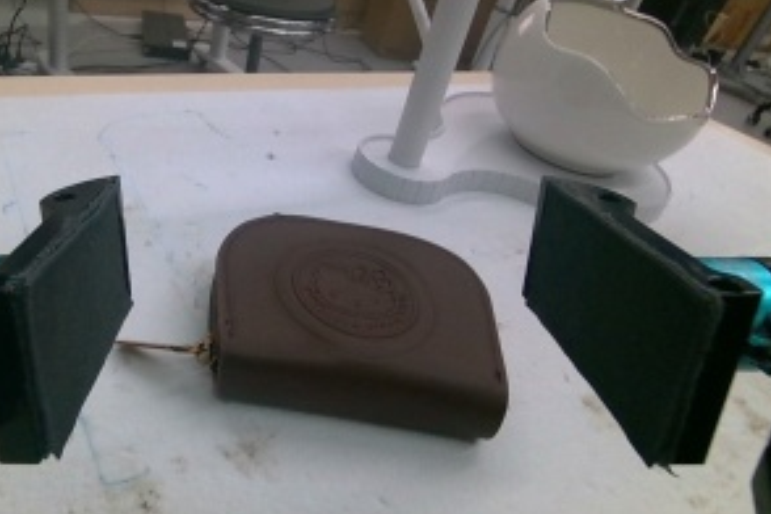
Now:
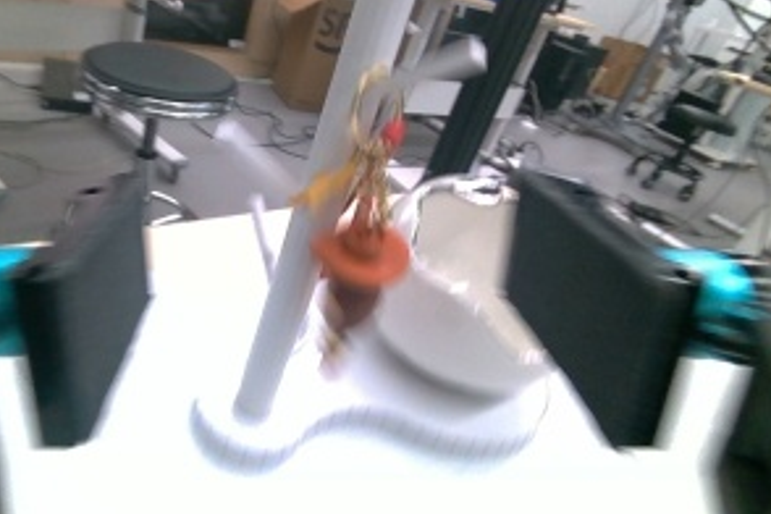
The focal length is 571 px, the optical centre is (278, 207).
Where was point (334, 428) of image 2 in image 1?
[471, 191]
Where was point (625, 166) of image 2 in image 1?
[746, 115]
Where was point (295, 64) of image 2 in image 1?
[384, 11]
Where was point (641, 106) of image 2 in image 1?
[767, 55]
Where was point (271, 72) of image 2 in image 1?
[359, 22]
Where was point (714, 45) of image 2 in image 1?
out of view
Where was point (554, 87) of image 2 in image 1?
hidden
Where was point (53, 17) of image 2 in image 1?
out of view
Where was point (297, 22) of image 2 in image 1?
out of view
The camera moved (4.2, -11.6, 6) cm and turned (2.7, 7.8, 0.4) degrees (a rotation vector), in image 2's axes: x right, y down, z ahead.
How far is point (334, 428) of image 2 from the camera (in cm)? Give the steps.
Match in image 1: (471, 191)
Lens distortion: small
Corrected for the turn = (471, 191) rotated by (-2.7, -7.8, -0.4) degrees = (388, 217)
Disparity in y = 217 - 428 = -211 px
Pixels from centre = 217 - 207 = 10 px
Depth = (focal length × move down - pixels from centre × move ahead) / disparity = (571 × (-11.6) - 10 × 6) / (-211) = (-6623.6 - 60) / (-211) = -6683.6 / (-211) = 31.7 cm
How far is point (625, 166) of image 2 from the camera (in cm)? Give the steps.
Match in image 1: (746, 115)
Lens distortion: small
Corrected for the turn = (746, 115) rotated by (-2.7, -7.8, -0.4) degrees = (626, 147)
Disparity in y = 147 - 166 = -19 px
Pixels from centre = 147 - 207 = -60 px
Depth = (focal length × move down - pixels from centre × move ahead) / disparity = (571 × (-11.6) - (-60) × 6) / (-19) = (-6623.6 - (-360)) / (-19) = -6263.6 / (-19) = 329.7 cm
